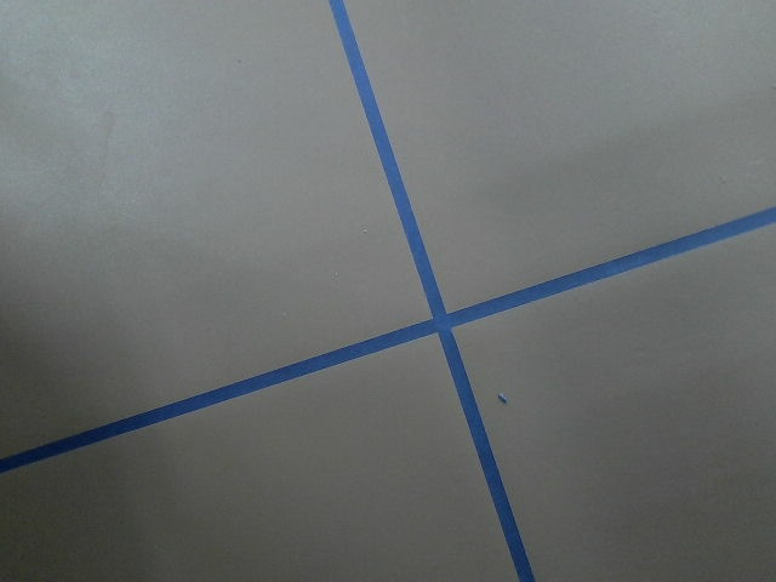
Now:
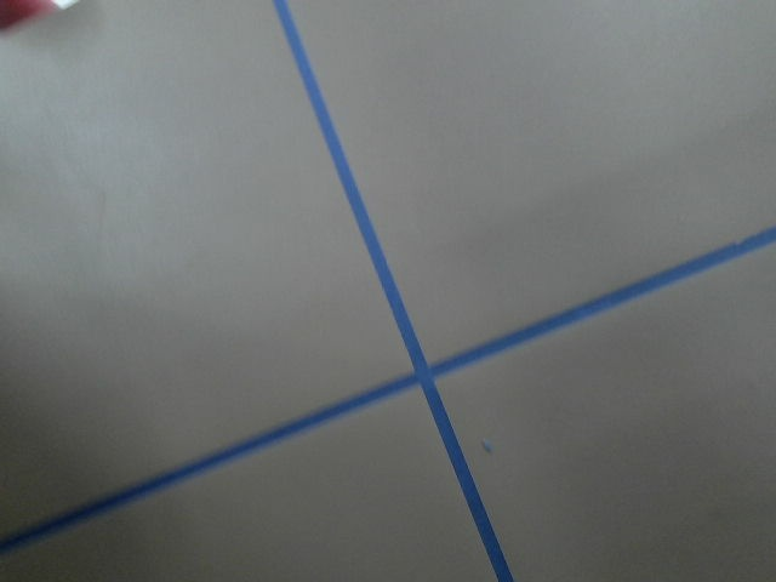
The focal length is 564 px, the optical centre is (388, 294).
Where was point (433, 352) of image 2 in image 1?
[453, 299]
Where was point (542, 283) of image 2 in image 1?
[573, 234]
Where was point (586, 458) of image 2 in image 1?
[602, 417]
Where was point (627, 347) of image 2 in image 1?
[655, 306]
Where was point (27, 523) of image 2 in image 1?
[10, 447]
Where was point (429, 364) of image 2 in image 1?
[448, 311]
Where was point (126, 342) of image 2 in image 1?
[127, 265]
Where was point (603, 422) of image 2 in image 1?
[623, 381]
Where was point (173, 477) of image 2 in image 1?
[171, 409]
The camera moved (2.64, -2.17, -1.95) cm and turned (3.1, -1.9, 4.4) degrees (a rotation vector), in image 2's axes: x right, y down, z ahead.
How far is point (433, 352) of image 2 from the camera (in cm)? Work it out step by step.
Same point in image 1: (453, 299)
Lens distortion: small
Without the rotation = (453, 299) rotated by (-3.1, 1.9, -4.4) degrees = (474, 324)
Parallax in x = 474 - 433 = 41 px
Pixels from centre = 474 - 388 = 86 px
Depth = (focal length · move right - pixels from centre · move ahead) / parallax = (564 · 2.64 - 86 · (-1.95)) / 41 = (1488.96 - (-167.7)) / 41 = 1656.66 / 41 = 40.4 cm
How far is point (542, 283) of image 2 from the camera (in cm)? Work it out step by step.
Same point in image 1: (573, 234)
Lens distortion: small
Without the rotation = (573, 234) rotated by (-3.1, 1.9, -4.4) degrees = (589, 249)
Parallax in x = 589 - 542 = 47 px
Pixels from centre = 589 - 388 = 201 px
Depth = (focal length · move right - pixels from centre · move ahead) / parallax = (564 · 2.64 - 201 · (-1.95)) / 47 = (1488.96 - (-391.95)) / 47 = 1880.91 / 47 = 40.0 cm
